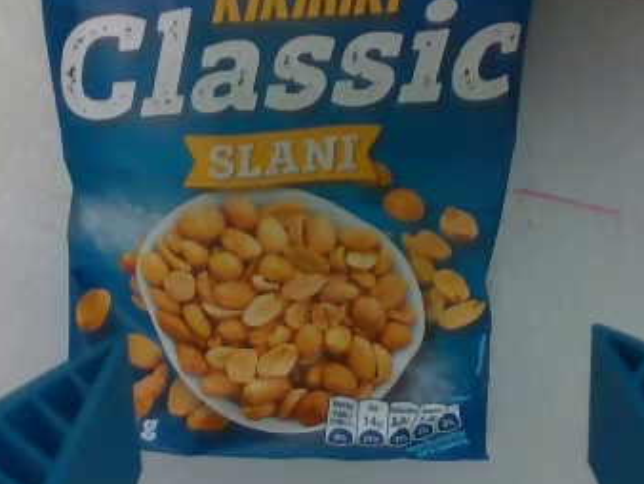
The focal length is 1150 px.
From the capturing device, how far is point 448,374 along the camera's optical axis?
0.363m

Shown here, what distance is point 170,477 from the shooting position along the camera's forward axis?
40.3cm

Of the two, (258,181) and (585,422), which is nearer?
(258,181)

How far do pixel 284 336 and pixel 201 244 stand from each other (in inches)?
1.58

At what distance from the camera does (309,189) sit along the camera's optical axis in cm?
32.9

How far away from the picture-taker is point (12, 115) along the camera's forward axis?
35.4 centimetres

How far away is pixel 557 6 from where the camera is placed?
340 mm

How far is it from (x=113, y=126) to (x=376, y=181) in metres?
0.075

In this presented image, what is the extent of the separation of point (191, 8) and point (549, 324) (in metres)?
0.158

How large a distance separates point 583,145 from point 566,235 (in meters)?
0.030

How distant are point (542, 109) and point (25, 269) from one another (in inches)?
6.70

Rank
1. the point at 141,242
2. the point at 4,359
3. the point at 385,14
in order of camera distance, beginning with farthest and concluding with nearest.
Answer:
the point at 4,359 > the point at 141,242 > the point at 385,14

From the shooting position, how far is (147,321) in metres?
0.359

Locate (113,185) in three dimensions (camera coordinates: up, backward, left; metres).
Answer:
(0.016, -0.335, 0.060)

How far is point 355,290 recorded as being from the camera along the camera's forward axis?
0.345 metres

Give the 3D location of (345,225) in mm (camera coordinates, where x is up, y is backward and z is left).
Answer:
(5, -334, -7)

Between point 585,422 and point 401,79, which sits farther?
point 585,422

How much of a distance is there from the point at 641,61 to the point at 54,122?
0.177 meters

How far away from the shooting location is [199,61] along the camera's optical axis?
31.4 cm

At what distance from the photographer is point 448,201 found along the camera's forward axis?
1.088ft

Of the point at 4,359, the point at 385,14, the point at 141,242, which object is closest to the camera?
the point at 385,14

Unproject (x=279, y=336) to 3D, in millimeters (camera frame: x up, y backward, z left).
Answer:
(-29, -356, 13)

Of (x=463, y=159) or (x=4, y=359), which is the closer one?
(x=463, y=159)
